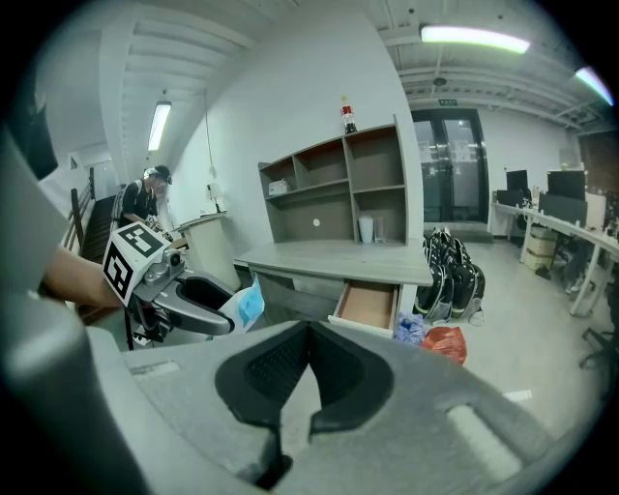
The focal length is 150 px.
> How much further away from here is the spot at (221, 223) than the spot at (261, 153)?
about 66.3 centimeters
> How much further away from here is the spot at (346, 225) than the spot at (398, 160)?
about 28.1 centimeters
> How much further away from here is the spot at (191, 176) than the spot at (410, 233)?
about 116.2 centimeters
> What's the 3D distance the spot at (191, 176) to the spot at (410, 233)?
about 299.1 centimeters
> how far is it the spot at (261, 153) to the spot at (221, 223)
about 109.6 centimeters
